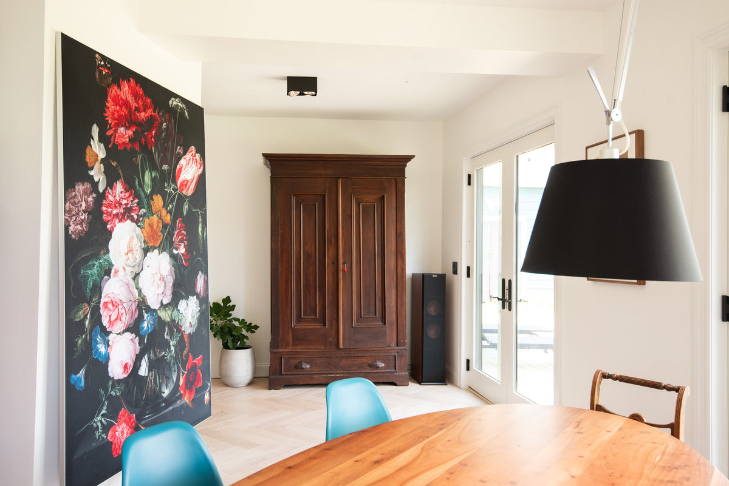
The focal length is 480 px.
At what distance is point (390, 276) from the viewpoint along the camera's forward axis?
469 cm

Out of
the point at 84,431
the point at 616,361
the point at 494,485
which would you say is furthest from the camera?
the point at 616,361

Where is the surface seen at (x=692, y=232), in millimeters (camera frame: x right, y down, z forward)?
(1440, -45, 2096)

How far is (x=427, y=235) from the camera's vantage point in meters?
5.22

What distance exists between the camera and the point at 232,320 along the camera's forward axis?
459cm

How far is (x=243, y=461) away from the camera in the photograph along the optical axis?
9.82 ft

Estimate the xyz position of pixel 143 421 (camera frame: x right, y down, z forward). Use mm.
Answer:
(-1067, 866, 2305)

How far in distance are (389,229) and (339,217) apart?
497 millimetres

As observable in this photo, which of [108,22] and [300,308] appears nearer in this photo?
[108,22]

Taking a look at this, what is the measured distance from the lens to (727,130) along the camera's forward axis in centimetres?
201

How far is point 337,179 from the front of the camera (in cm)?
463

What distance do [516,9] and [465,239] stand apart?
7.60 feet

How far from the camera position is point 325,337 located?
182 inches

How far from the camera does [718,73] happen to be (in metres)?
2.02

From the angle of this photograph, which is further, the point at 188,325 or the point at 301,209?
the point at 301,209

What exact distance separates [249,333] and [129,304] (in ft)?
9.03

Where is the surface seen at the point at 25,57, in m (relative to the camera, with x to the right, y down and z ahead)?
(-1.29, -0.71, 1.82)

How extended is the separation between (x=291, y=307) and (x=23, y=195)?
2.95 metres

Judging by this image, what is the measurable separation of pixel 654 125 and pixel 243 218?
12.4 feet

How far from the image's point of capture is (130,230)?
2254mm

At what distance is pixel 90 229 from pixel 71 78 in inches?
24.0

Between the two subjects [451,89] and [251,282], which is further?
[251,282]

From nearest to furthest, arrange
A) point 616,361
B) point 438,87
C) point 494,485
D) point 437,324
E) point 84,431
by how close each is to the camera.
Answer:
point 494,485
point 84,431
point 616,361
point 438,87
point 437,324
